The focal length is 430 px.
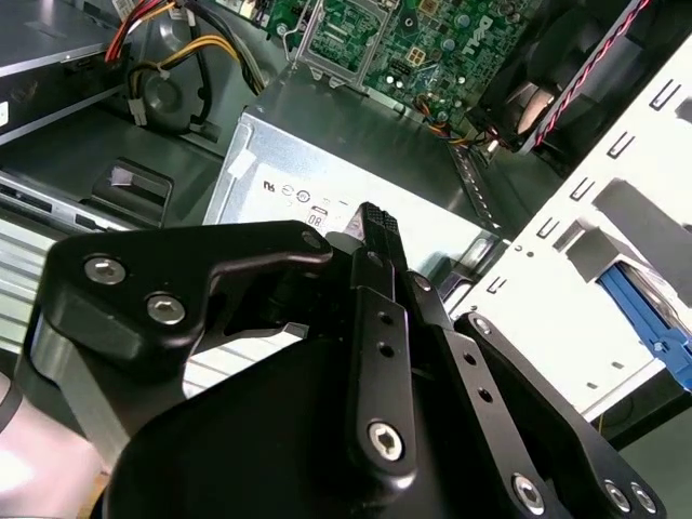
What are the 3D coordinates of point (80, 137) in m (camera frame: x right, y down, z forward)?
(-0.177, -0.080, 0.284)

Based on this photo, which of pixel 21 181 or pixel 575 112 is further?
pixel 21 181

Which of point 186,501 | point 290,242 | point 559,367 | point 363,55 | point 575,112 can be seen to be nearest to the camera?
point 186,501

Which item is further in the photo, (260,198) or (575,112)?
(260,198)

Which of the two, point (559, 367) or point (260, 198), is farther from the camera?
point (559, 367)

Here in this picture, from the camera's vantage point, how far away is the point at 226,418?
6.5cm

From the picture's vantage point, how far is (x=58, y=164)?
0.806 feet

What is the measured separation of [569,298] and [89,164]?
433 mm

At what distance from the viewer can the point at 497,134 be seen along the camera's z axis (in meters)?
0.219

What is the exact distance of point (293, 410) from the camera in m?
0.071

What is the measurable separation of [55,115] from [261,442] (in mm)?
274

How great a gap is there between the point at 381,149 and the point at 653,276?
0.270 meters

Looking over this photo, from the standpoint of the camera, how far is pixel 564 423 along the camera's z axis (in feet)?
0.297

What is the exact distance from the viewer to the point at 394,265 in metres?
0.130

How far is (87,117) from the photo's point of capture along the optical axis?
1.014ft

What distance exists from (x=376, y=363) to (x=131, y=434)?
4.1cm

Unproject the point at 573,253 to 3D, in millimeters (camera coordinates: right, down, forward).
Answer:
(211, -3, 392)

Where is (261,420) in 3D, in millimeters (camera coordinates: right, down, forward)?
(-13, 26, 67)

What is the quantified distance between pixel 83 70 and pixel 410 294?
0.263 meters

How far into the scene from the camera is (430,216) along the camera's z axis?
212 millimetres

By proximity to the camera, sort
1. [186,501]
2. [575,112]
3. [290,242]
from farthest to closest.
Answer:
1. [575,112]
2. [290,242]
3. [186,501]

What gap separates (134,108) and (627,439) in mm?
2228

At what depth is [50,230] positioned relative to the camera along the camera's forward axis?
0.709 feet
